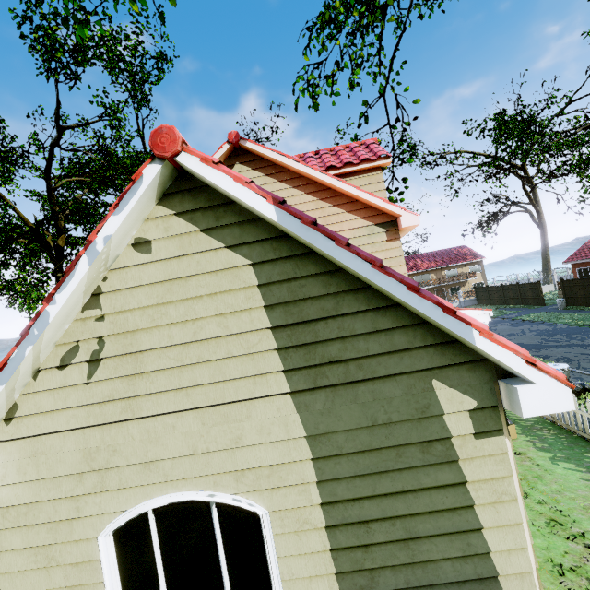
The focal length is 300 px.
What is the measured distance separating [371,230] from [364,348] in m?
5.66

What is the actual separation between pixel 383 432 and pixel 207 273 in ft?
8.68

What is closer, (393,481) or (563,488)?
(393,481)

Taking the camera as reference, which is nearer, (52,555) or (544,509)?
(52,555)

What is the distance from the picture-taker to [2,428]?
351 cm

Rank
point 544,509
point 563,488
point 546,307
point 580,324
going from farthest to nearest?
point 546,307 → point 580,324 → point 563,488 → point 544,509

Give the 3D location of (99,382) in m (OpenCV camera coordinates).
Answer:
(-2.30, 1.02, 3.46)

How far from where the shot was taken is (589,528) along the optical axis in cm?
494

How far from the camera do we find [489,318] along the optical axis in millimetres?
8055

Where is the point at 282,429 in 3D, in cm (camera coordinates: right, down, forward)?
(-14, 149, 329)

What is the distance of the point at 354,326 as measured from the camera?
129 inches

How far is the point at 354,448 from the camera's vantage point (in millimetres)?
3230

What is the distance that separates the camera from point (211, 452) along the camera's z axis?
3.34m

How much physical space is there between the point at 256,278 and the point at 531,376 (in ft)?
9.68

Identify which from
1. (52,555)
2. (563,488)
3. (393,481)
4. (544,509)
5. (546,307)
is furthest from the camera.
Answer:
(546,307)

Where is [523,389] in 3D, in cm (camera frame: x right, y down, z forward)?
(223, 92, 288)

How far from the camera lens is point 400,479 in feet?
10.5

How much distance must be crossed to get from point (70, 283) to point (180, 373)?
1.52 metres

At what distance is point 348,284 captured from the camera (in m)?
3.29

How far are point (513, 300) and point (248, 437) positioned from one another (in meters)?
39.2

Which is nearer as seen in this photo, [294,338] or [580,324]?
[294,338]

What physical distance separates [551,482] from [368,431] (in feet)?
19.2

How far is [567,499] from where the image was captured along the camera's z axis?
5621 mm
